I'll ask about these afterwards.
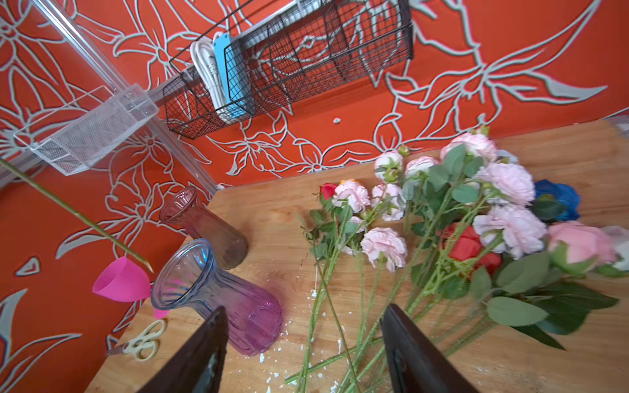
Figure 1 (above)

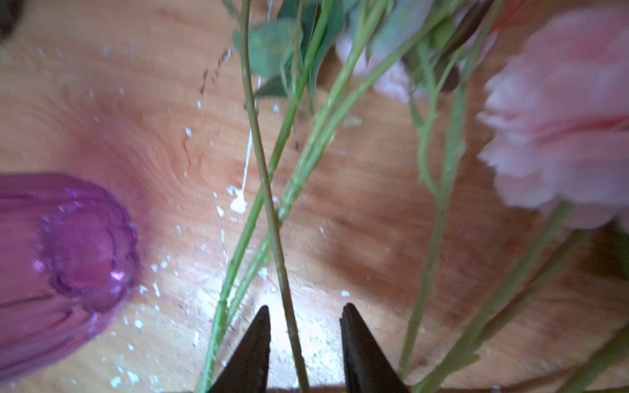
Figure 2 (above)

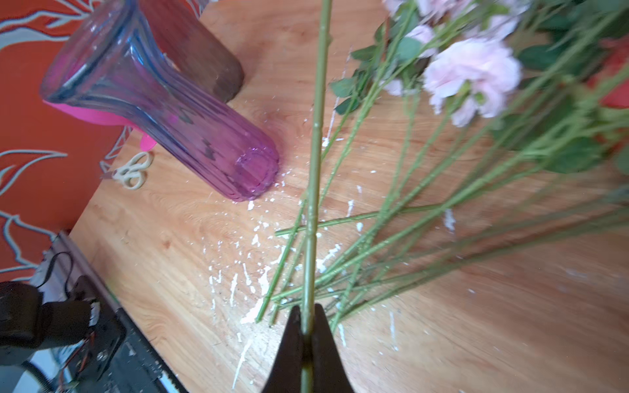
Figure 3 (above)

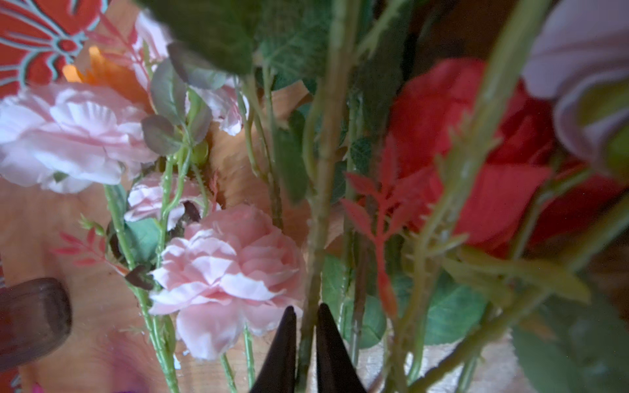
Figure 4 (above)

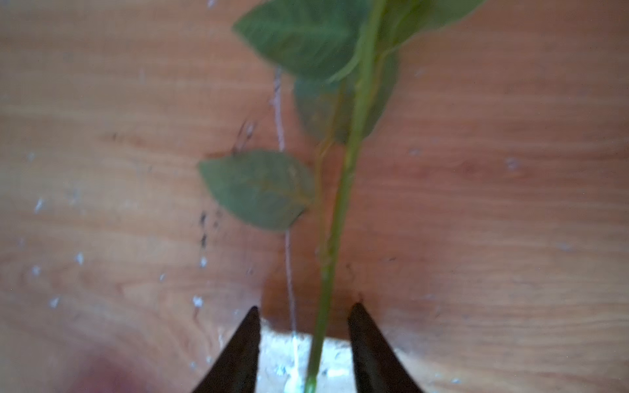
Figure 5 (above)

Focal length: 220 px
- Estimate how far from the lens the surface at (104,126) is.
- Approx. 10 cm
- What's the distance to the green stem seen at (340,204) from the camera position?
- Approx. 9 cm
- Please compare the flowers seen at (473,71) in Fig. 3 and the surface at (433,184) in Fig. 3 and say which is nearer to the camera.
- The flowers seen at (473,71) in Fig. 3
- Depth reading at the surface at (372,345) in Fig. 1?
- Approx. 35 cm
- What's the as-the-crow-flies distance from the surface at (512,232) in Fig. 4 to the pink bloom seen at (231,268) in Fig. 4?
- Approx. 10 cm
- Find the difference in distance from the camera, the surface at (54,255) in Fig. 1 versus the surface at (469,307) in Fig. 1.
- Approx. 23 cm
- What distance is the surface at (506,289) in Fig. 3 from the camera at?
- Approx. 19 cm
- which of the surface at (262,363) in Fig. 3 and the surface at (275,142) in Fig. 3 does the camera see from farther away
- The surface at (275,142) in Fig. 3
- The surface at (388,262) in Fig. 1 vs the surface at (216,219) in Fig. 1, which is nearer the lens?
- The surface at (388,262) in Fig. 1
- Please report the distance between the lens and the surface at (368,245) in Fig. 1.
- Approx. 40 cm
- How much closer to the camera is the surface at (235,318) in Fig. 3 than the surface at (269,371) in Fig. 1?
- 11 cm
